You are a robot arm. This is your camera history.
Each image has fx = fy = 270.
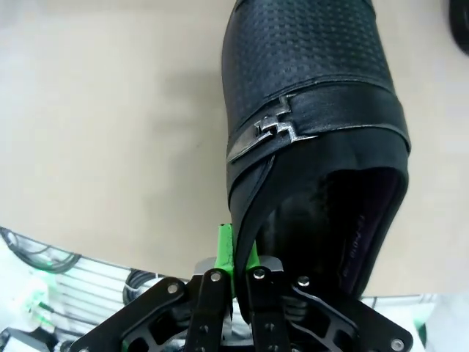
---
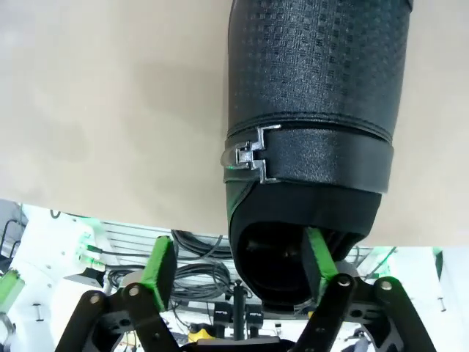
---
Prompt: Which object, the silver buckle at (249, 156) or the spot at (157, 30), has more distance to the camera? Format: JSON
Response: {"answer": "spot at (157, 30)"}

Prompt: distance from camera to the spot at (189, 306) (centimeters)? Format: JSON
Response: {"answer_cm": 71.8}

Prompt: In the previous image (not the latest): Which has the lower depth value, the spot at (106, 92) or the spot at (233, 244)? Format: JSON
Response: {"answer": "spot at (233, 244)"}

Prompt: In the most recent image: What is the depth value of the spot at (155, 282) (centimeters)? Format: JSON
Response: {"answer_cm": 10.0}

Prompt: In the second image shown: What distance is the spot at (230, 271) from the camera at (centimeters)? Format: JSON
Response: {"answer_cm": 61.7}

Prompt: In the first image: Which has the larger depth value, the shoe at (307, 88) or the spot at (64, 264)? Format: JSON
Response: {"answer": "spot at (64, 264)"}

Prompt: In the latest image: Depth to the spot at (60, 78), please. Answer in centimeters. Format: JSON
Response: {"answer_cm": 15.8}

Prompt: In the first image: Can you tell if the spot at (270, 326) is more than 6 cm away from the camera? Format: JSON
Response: {"answer": true}

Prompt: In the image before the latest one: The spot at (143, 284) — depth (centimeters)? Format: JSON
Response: {"answer_cm": 40.4}

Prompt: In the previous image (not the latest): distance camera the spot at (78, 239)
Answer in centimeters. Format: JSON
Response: {"answer_cm": 23.5}

